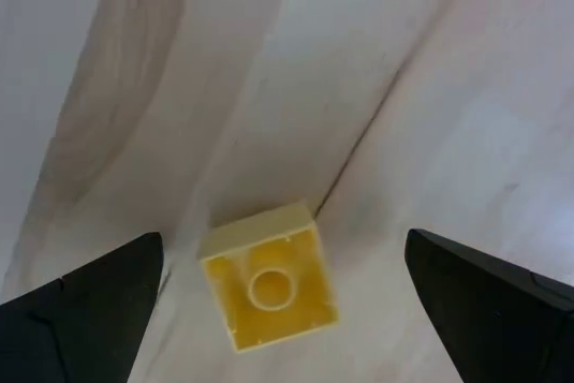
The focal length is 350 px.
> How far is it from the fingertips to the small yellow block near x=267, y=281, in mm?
18 mm
